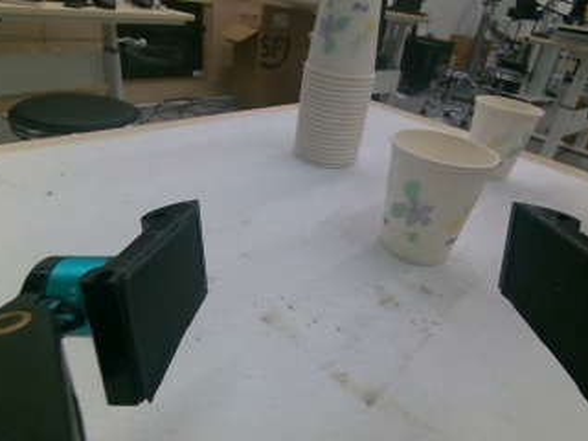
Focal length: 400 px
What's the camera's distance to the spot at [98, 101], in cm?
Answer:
120.6 centimeters
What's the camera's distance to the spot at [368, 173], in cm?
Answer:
41.9 centimeters
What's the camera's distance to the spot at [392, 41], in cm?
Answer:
293.3 centimeters
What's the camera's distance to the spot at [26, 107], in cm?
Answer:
108.5 centimeters
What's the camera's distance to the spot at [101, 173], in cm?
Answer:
35.0 centimeters
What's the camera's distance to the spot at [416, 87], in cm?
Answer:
347.7 centimeters
